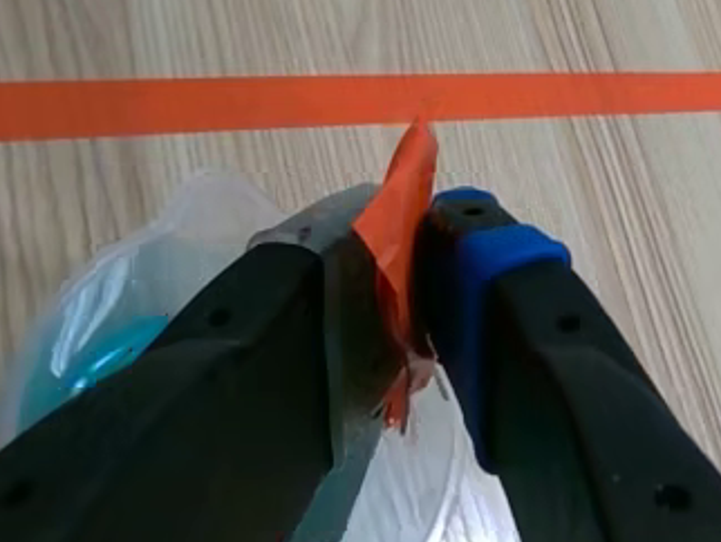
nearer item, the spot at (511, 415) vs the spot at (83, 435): spot at (83, 435)
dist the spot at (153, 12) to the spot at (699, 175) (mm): 232
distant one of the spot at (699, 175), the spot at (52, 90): spot at (699, 175)
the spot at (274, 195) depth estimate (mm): 302
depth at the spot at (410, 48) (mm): 337
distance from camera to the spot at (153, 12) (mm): 307
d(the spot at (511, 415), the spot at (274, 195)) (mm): 212
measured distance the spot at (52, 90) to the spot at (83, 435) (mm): 236
